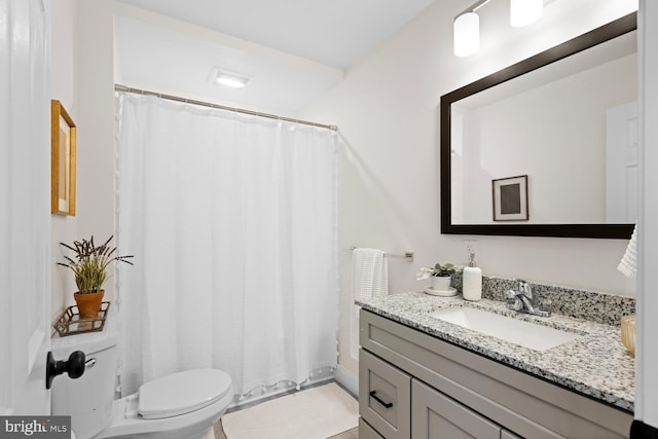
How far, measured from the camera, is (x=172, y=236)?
75.1 inches

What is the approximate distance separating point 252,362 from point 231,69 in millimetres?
2082

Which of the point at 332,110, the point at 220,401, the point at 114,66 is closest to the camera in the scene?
the point at 220,401

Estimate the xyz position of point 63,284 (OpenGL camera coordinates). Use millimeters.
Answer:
(-1189, -290, -1441)

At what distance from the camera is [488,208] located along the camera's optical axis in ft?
4.88

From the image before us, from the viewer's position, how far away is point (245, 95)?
9.18ft

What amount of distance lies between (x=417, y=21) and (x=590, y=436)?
201 cm

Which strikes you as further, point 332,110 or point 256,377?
point 332,110

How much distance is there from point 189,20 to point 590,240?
2.33 metres

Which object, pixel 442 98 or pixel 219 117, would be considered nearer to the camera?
pixel 442 98

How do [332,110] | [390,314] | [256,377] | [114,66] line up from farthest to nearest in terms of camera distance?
[332,110], [256,377], [114,66], [390,314]

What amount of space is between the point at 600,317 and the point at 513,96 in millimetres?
931

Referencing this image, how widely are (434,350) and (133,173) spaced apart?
5.84 feet

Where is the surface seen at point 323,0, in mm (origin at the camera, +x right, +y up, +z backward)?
(-31, 1204, -1771)

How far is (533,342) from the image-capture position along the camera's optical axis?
1.15 metres

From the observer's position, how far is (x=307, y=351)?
2355mm

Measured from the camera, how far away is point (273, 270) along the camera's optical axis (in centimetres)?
223

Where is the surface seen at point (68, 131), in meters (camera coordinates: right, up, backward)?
(-1.14, 0.39, -1.41)

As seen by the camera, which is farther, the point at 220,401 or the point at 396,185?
the point at 396,185

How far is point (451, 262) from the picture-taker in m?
1.67

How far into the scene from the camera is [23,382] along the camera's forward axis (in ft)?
1.57

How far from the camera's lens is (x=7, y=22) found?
1.36 ft

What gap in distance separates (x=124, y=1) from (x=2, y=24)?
1842 mm
